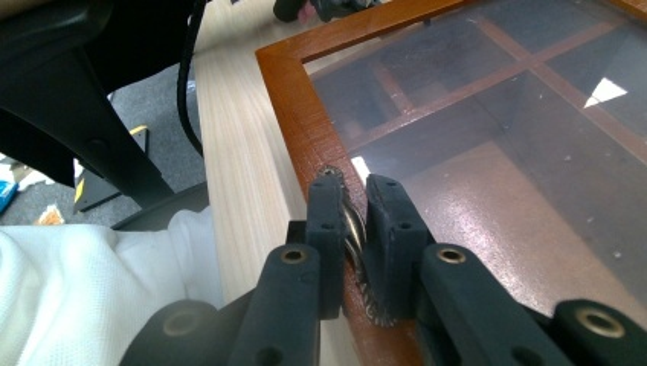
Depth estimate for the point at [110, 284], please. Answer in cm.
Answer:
I'd estimate 29.3 centimetres.
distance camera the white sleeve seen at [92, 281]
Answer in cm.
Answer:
Maybe 29.3 centimetres.
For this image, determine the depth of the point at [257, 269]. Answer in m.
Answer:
Somewhere near 0.217 metres.
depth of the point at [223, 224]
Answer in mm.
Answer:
244 millimetres, roughly.
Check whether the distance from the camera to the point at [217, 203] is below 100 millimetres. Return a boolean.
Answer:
False
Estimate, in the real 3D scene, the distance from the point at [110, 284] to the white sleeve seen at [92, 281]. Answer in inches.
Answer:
I'd say 0.6 inches.
